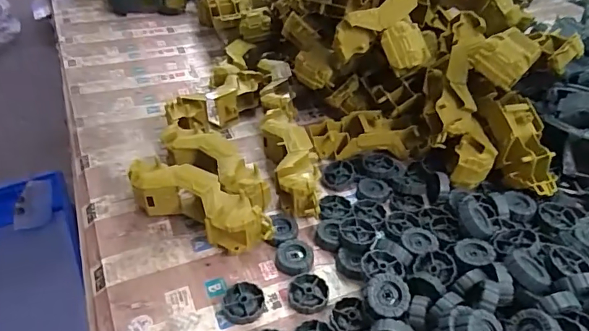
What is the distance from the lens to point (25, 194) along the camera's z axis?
1.38 m

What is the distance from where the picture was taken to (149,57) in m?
0.84

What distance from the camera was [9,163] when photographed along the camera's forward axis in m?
1.88

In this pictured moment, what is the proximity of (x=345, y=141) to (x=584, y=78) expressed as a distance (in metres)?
0.34

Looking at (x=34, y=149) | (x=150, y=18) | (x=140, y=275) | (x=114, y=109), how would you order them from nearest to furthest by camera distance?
(x=140, y=275) < (x=114, y=109) < (x=150, y=18) < (x=34, y=149)

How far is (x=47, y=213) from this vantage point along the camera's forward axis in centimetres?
141.7

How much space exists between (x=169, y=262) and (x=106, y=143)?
9.48 inches

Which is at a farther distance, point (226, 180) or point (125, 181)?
point (125, 181)

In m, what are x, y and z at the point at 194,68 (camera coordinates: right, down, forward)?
(-0.183, -0.178, 0.813)

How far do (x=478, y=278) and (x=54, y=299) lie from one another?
1.44 meters

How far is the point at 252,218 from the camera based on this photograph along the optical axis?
445mm

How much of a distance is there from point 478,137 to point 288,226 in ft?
0.83

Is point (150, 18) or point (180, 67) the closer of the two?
point (180, 67)

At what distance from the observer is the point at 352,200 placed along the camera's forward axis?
21.73 inches

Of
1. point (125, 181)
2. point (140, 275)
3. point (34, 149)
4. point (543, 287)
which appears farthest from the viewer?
point (34, 149)

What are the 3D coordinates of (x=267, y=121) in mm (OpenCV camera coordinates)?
(-35, -57, 574)

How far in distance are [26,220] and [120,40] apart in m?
0.84

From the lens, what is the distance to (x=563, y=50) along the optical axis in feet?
1.95

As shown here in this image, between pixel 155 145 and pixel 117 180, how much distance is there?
0.08 m

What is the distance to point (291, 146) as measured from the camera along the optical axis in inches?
21.21

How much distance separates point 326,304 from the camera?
1.373ft

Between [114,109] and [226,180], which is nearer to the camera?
[226,180]

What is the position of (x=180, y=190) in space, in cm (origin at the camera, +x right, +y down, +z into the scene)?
(-12.1, 2.6, 47.5)
